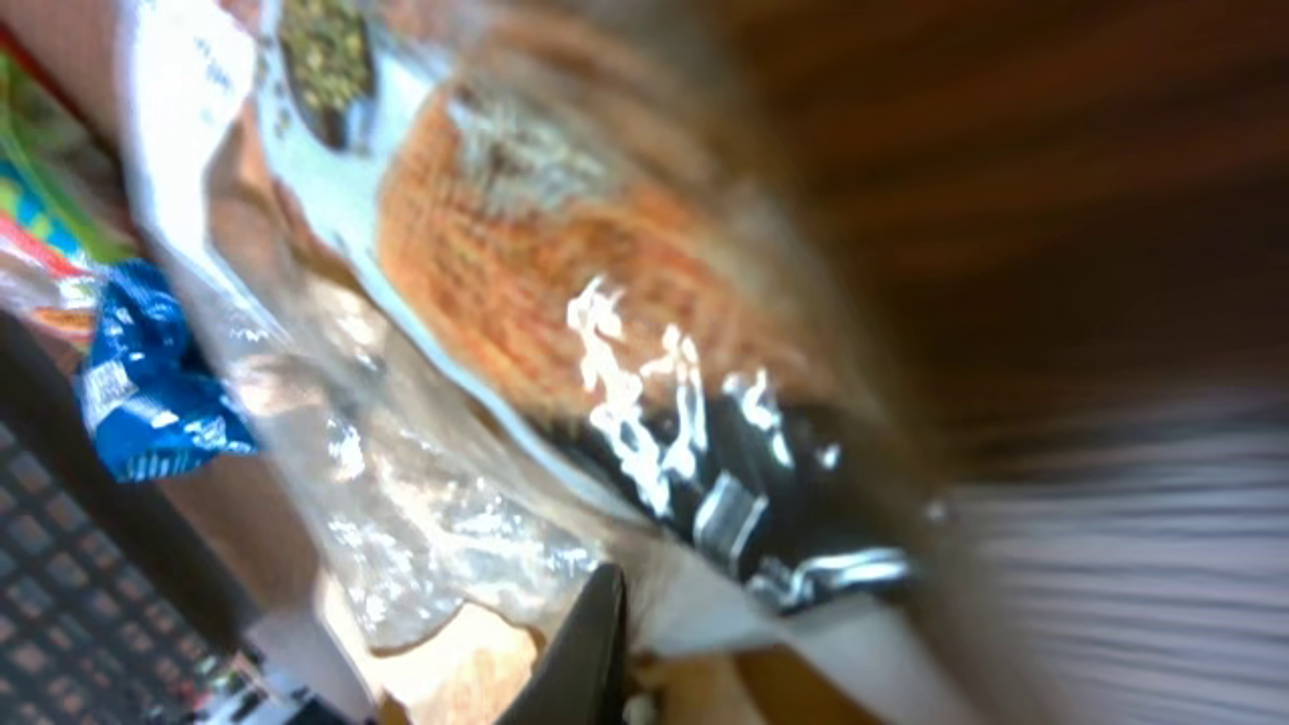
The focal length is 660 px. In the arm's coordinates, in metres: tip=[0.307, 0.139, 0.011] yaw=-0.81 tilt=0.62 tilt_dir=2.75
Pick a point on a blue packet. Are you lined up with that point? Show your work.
Blue packet: at (164, 421)
Where the gripper would land, going straight down: (704, 507)
Offset right in the image ≈ -0.147 m
Offset up in the image ≈ -0.034 m (measured in the arm's xy plane; from this camera angle, the point appears above the landing spot)
Image right, in the arm's axes = (cos(yaw), sin(yaw)) = (cos(-0.81), sin(-0.81)) = (0.689, -0.724)
Image up, in the arm's axes = (-sin(yaw), cos(yaw)) = (0.724, 0.689)
Move = offset right * image right + offset up * image up = -0.147 * (0.689, -0.724) + (-0.034) * (0.724, 0.689) = (-0.126, 0.083) m
New position = tip + move = (0.307, 0.139) + (-0.126, 0.083) = (0.181, 0.222) m
Length of the move = sqrt((-0.126)^2 + 0.083^2) = 0.151 m
Lined up (within 0.02 m)? 0.151 >= 0.02, so no
